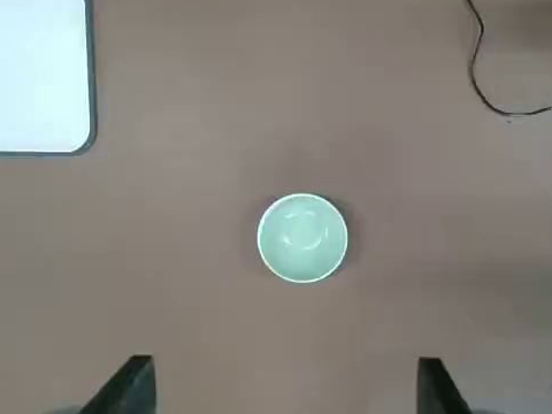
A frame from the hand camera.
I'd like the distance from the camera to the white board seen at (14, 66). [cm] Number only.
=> 66.4
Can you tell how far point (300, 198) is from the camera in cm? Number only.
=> 61.2
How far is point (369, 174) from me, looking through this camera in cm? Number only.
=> 62.6
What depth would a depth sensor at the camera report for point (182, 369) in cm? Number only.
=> 68.6
